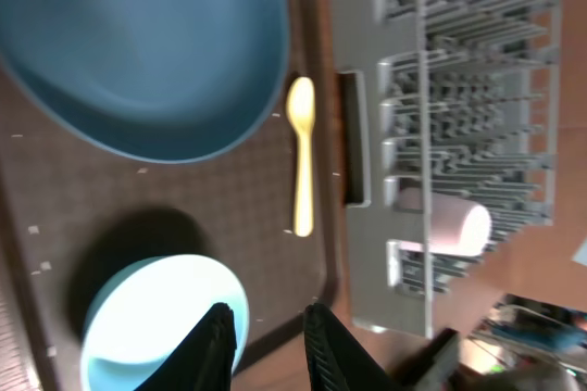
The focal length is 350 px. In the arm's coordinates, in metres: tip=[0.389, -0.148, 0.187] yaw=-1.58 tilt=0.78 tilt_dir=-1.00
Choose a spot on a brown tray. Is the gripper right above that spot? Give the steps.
Brown tray: at (90, 211)
Where the gripper would land: (85, 229)
Gap right in the picture ≈ 0.004 m
Gap up in the picture ≈ 0.012 m
Picture right, in the arm's axes = (cos(yaw), sin(yaw)) = (cos(-1.58), sin(-1.58)) = (-0.009, -1.000)
Picture up, in the arm's axes = (-sin(yaw), cos(yaw)) = (1.000, -0.009)
Move = gap right × picture right + gap up × picture up = 0.004 × (-0.009, -1.000) + 0.012 × (1.000, -0.009) = (0.012, -0.004) m
Goal = tip + move = (0.389, -0.148) + (0.012, -0.004) = (0.401, -0.152) m
Length of the move = √(0.012² + (-0.004)²) = 0.013 m
Lined up (within 0.02 m)? 0.013 < 0.02, so yes
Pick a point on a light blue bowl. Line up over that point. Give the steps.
Light blue bowl: at (158, 297)
Where the gripper would land: (85, 229)
Gap right in the picture ≈ 0.050 m
Gap up in the picture ≈ -0.058 m
Picture right, in the arm's axes = (cos(yaw), sin(yaw)) = (cos(-1.58), sin(-1.58)) = (-0.009, -1.000)
Picture up, in the arm's axes = (-sin(yaw), cos(yaw)) = (1.000, -0.009)
Move = gap right × picture right + gap up × picture up = 0.050 × (-0.009, -1.000) + (-0.058) × (1.000, -0.009) = (-0.058, -0.049) m
Goal = tip + move = (0.389, -0.148) + (-0.058, -0.049) = (0.331, -0.197) m
Length of the move = √((-0.058)² + (-0.049)²) = 0.076 m
Already lined up (within 0.02 m)? 0.076 ≥ 0.02, so no
